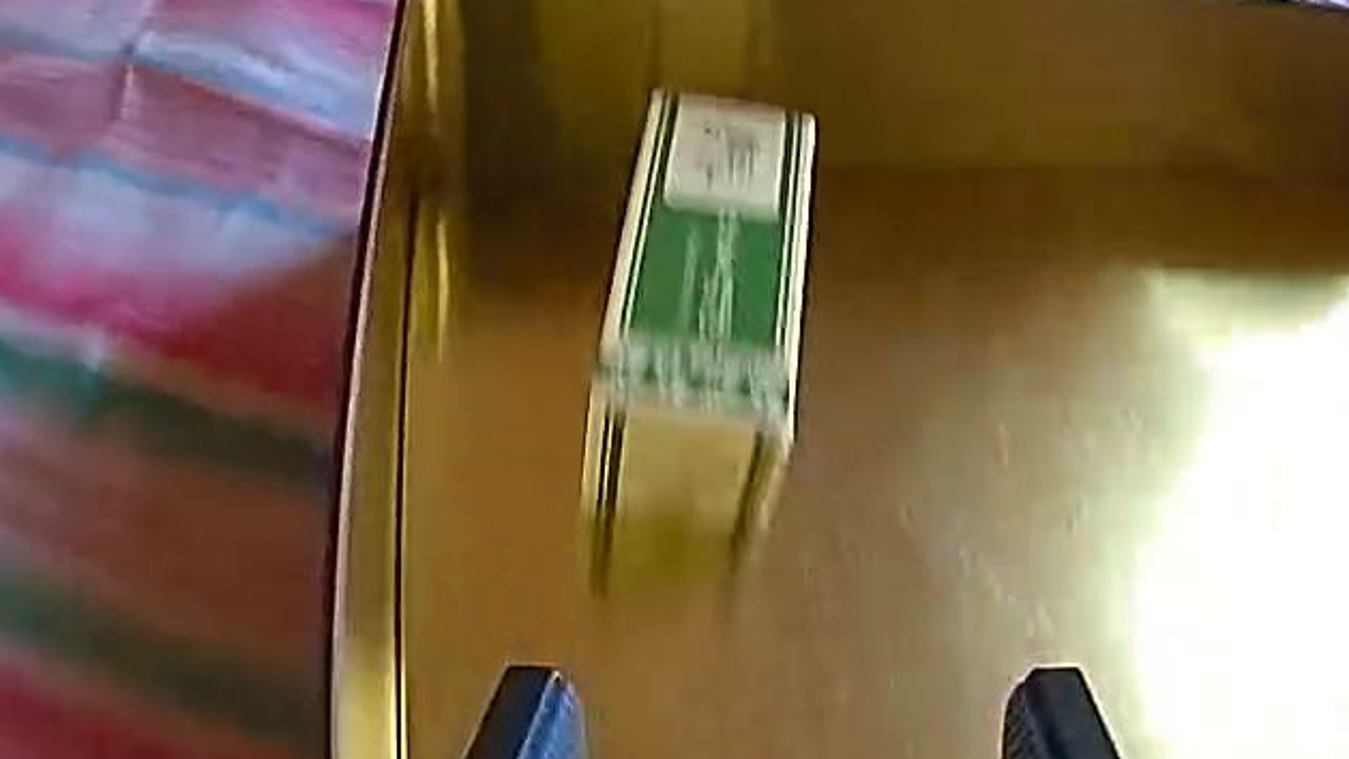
Operator: How wide must the gripper open to fit around the small green-and-white box?
Robot: Approx. 1.2 in.
Operator: What's the range from the camera to the small green-and-white box?
Robot: Approx. 7.8 in.
Operator: How big is the small green-and-white box along its longest side?
Robot: Approx. 3.2 in.
Operator: How far is the gold tray from me, looking through this camera?
Robot: Approx. 10.3 in.
